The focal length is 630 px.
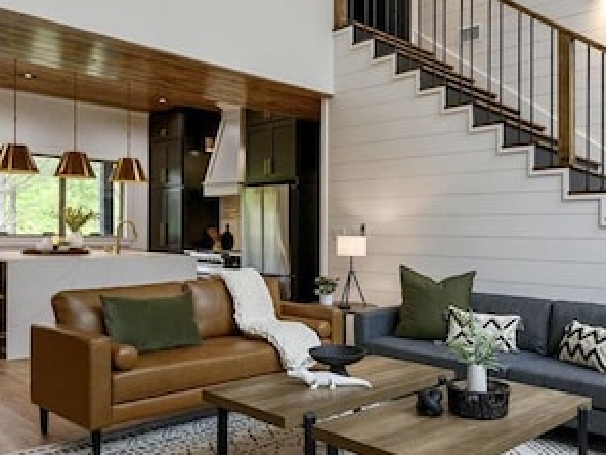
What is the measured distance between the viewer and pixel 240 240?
7.98m

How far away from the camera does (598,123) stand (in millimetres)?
5402

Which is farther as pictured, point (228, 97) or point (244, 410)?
point (228, 97)

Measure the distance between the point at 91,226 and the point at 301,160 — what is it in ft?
13.1

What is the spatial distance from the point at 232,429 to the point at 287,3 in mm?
3819

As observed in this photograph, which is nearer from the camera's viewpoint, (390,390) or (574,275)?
(390,390)

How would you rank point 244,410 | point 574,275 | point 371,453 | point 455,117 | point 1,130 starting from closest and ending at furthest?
point 371,453, point 244,410, point 574,275, point 455,117, point 1,130

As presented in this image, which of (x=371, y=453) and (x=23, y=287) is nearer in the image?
(x=371, y=453)

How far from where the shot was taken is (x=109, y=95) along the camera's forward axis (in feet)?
28.1

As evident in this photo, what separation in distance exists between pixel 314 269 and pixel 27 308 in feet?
9.52

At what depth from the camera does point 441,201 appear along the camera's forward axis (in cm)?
537

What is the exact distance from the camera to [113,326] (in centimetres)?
380

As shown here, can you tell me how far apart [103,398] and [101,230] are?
6.73 metres

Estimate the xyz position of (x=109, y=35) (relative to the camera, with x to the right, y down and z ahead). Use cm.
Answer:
(-138, -138, 470)

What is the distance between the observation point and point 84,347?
3.37 meters

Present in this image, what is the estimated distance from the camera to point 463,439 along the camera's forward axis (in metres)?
2.30

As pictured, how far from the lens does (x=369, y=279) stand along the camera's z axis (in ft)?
19.8

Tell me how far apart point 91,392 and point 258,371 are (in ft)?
3.50

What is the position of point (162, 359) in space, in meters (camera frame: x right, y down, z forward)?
(-0.79, 0.76, 3.71)

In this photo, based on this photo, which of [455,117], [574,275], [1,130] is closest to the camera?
[574,275]

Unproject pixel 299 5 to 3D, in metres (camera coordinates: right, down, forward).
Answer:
(-0.01, -2.07, 5.89)

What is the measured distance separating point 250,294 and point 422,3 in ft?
14.2

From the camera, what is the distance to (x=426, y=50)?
6.98 metres
